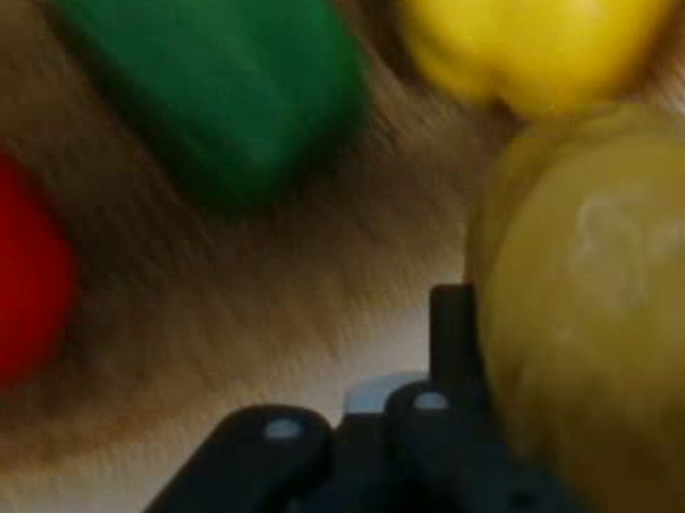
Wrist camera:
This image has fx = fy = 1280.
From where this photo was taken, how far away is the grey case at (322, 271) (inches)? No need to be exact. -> I can't see the grey case here.
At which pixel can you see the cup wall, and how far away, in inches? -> I can't find the cup wall in this picture.
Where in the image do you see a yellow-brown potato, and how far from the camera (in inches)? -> (645, 331), 6 in
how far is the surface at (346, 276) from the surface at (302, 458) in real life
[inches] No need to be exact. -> 8 in.
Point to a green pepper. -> (204, 49)
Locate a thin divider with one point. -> This image doesn't seem to have a thin divider in it.
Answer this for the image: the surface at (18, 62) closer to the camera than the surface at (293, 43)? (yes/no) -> No.
